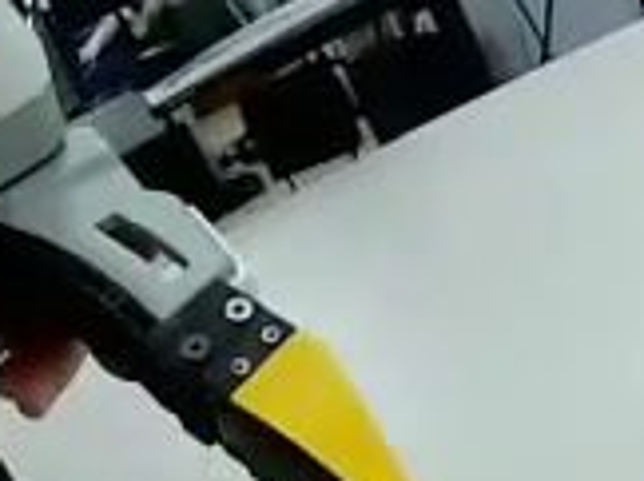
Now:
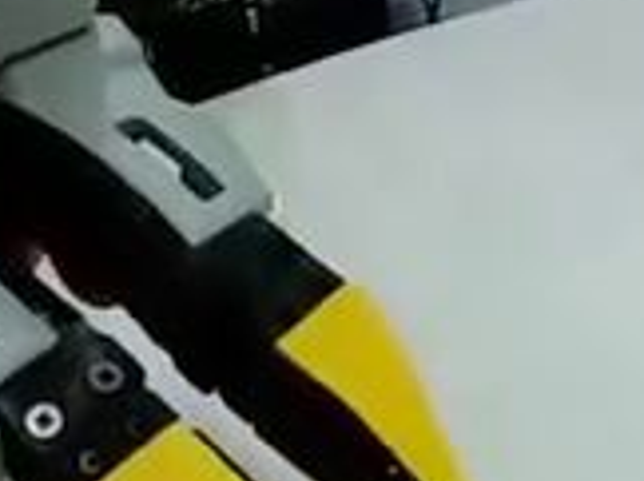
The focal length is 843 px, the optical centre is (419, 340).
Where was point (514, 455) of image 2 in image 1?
out of view
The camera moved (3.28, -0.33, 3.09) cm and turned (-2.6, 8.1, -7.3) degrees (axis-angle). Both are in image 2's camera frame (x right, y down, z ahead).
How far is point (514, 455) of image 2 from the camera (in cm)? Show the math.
In image 1: out of view, so can't triangulate
Depth by eye: about 18.5 cm
